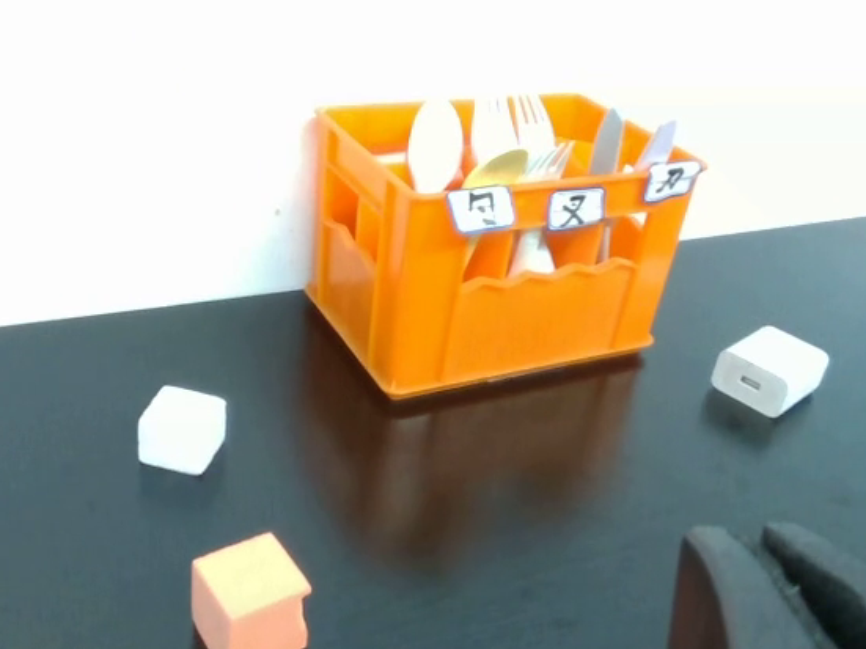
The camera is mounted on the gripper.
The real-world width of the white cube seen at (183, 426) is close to 4.6 cm.
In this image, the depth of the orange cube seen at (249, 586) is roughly 38.3 cm.
